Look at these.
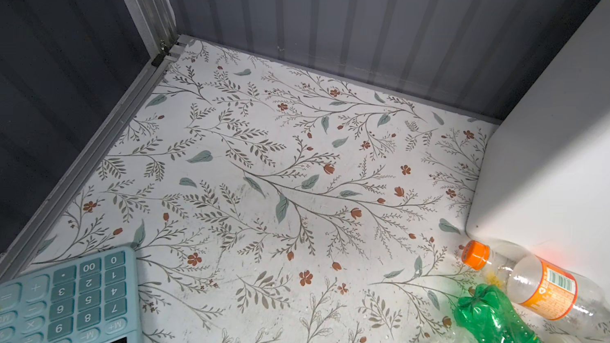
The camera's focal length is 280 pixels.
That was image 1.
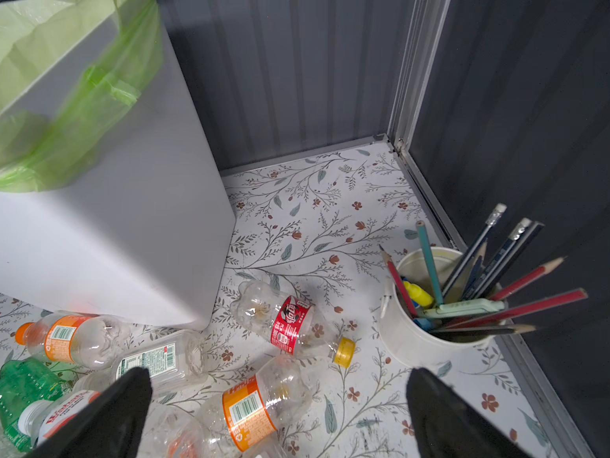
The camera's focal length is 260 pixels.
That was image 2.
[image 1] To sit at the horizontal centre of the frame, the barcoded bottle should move left.
